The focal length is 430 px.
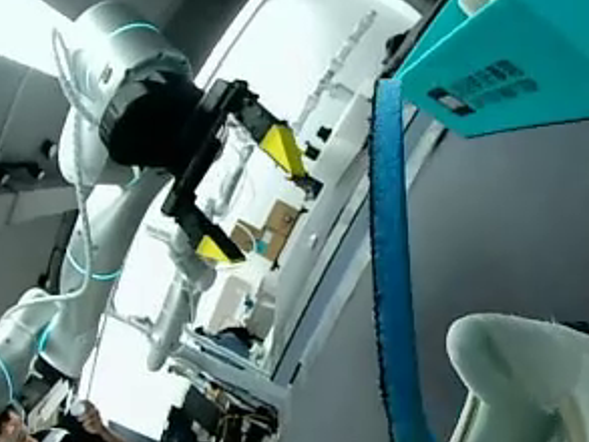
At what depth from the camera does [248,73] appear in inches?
183.31

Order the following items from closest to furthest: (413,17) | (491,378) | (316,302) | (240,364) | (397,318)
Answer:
1. (397,318)
2. (491,378)
3. (316,302)
4. (240,364)
5. (413,17)

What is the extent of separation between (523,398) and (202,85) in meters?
4.961

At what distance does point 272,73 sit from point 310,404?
4430 millimetres

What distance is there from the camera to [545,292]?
251 millimetres

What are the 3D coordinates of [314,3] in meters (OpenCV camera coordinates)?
(0.060, -2.571, 4.542)

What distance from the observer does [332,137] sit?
1.867 metres

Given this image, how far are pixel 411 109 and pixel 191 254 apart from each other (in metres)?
0.929

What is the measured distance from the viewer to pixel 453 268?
1.357 ft

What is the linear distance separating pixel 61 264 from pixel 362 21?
429.9cm

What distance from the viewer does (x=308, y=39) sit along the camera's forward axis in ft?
14.993

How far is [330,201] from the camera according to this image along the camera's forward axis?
6.181ft

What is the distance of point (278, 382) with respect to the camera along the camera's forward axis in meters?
1.212

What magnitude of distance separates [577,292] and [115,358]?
5.635m

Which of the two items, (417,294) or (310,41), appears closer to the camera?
(417,294)

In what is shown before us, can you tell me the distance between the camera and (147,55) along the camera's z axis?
37.7 centimetres

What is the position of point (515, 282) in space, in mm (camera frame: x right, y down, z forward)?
(170, 45, 292)

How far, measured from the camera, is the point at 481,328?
11.7 centimetres

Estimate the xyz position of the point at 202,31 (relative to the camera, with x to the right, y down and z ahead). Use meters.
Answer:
(-1.194, -2.202, 4.524)

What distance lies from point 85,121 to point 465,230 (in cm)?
45.1

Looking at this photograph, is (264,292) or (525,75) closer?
(525,75)

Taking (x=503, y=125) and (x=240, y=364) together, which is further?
(x=240, y=364)

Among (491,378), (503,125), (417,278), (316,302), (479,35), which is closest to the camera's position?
(491,378)
